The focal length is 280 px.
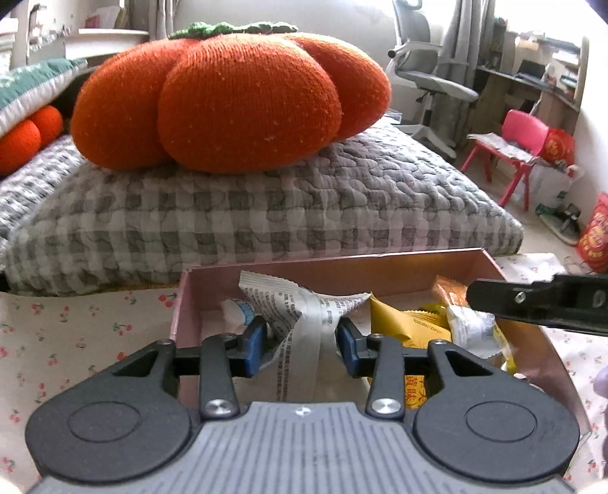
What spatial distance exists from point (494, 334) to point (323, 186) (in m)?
0.187

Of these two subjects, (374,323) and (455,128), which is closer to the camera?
(374,323)

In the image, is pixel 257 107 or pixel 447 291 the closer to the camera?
pixel 257 107

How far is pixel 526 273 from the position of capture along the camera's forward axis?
0.890 ft

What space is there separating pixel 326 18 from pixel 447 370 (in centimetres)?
213.4

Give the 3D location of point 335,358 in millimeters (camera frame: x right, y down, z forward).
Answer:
(15, 46, 122)

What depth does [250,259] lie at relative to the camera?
233 mm

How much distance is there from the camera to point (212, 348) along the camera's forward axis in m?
0.092

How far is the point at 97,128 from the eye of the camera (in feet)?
0.551

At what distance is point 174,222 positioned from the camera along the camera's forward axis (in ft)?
0.698

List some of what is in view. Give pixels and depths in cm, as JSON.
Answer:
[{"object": "orange pumpkin pillow", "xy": [231, 99], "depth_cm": 16.5}, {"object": "office chair", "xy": [429, 76], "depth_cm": 122.2}, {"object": "silver printed packet", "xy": [304, 315], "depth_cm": 12.6}, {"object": "pink box", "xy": [342, 266], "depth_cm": 20.1}, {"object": "grey checked cushion", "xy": [265, 205], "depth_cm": 23.0}]

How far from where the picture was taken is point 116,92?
15.9 centimetres

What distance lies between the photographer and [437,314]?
0.616ft

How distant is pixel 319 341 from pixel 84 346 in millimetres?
190

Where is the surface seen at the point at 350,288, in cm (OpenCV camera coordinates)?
(3.7, 2.3, 21.4)

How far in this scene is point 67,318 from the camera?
7.20 inches

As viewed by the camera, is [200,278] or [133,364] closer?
[133,364]

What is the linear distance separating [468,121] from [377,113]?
202.9 cm
